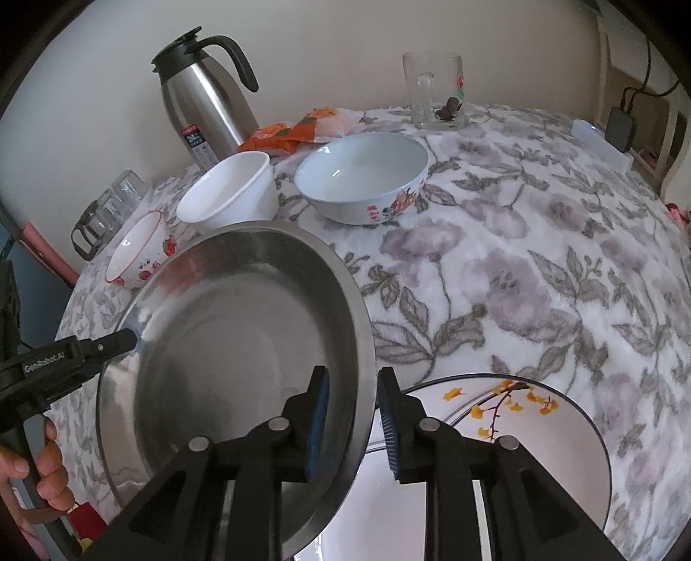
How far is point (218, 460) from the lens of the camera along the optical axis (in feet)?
0.21

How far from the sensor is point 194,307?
194mm

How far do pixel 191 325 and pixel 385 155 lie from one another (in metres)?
0.23

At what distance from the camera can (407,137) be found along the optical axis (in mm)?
205

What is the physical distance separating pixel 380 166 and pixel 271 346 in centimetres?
18.8

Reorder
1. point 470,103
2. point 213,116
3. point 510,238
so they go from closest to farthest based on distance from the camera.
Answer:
point 510,238, point 213,116, point 470,103

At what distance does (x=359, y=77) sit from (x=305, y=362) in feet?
1.62

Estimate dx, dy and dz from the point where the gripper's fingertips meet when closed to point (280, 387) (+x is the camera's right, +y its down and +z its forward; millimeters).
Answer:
(-42, 13, 18)

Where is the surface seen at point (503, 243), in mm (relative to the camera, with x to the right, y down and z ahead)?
(125, -50, 186)

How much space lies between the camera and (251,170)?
258mm

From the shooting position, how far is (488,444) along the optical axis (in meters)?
0.07

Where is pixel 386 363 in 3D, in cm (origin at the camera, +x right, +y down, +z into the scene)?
(2.3, 3.8, 16.6)

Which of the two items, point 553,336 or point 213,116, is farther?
point 213,116

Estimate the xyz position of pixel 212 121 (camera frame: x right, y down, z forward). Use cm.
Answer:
(-20.7, -27.4, 28.8)

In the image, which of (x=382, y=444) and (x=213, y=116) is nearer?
(x=382, y=444)

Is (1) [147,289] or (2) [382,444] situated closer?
(2) [382,444]

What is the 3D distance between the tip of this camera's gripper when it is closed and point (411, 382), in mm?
47

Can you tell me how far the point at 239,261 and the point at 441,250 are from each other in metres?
0.16

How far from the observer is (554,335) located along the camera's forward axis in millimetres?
141

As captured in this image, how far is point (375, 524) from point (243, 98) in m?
0.53

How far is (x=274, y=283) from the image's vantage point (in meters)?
0.18

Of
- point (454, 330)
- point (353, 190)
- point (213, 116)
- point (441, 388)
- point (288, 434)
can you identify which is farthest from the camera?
point (213, 116)

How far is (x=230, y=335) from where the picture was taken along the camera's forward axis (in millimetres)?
174

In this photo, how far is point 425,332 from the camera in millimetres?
168

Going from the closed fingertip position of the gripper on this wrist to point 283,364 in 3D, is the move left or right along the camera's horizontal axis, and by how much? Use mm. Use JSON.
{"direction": "left", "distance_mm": 41}

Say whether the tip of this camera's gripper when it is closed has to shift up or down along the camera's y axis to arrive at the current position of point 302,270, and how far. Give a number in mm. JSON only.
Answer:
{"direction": "up", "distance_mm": 57}

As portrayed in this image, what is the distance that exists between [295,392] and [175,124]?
0.44 metres
